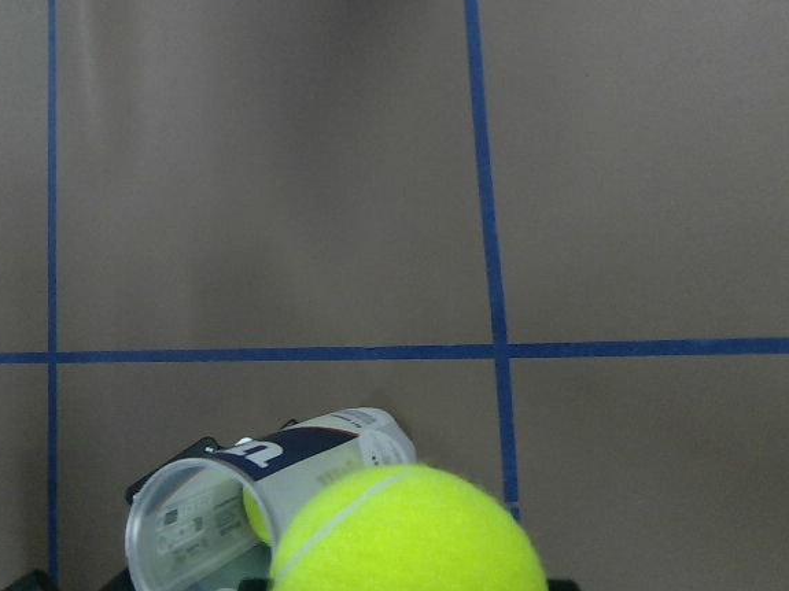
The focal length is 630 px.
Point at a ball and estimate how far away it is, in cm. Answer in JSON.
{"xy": [399, 527], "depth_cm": 14.4}
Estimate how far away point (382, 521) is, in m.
0.146
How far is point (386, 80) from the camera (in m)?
0.487
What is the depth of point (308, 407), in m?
0.489
